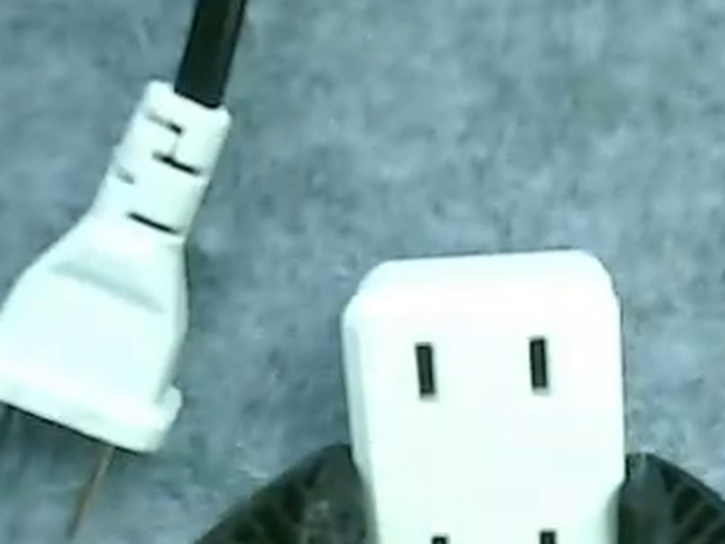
Of the spot at pixel (184,398) and the white outlet socket at (486,398), the more distant from the viewpoint is the spot at pixel (184,398).
Of the spot at pixel (523,298) and the spot at pixel (289,352), the more distant from the viewpoint is the spot at pixel (289,352).
The straight-line distance between the white outlet socket at (486,398) and the spot at pixel (49,273) is 48 mm.
The camera is separated from the spot at pixel (131,366) by 118 mm.
